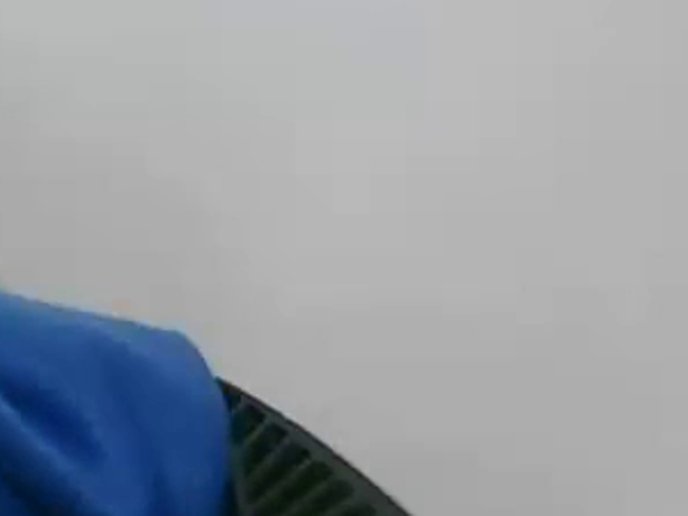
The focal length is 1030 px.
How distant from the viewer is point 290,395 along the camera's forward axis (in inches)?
25.50

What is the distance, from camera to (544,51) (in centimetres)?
52.3

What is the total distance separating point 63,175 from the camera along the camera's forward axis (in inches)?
22.96

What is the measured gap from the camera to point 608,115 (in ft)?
1.760

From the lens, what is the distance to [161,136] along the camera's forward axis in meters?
0.562

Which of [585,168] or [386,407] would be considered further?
[386,407]

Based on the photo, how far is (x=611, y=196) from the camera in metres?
0.558

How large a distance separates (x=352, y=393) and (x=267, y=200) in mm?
141

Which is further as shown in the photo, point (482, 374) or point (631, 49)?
point (482, 374)

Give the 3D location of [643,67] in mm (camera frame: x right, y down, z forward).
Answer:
(147, -94, 523)

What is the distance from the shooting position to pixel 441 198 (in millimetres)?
567

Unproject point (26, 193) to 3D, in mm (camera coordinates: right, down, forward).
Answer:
(-186, -37, 592)

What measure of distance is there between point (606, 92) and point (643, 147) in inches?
1.42

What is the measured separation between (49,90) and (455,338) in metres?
0.272

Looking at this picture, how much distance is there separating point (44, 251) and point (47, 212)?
0.090 feet

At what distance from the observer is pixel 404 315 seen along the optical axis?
609 millimetres

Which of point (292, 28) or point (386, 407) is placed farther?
point (386, 407)

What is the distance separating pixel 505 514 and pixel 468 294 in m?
0.165

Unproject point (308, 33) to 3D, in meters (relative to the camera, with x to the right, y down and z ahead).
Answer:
(-0.018, -0.115, 0.526)

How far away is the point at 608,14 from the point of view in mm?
512

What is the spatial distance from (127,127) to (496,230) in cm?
21.1
